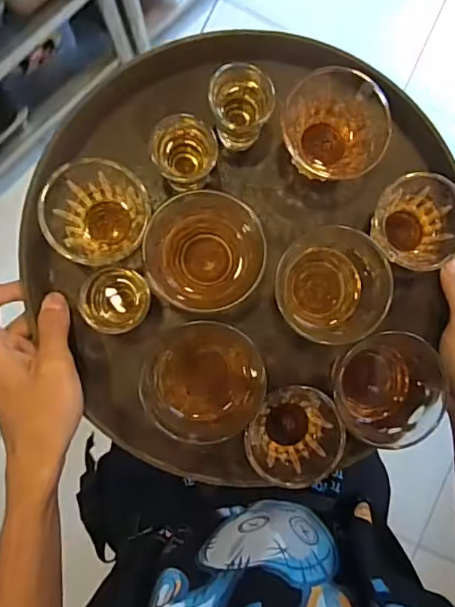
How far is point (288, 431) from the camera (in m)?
0.356
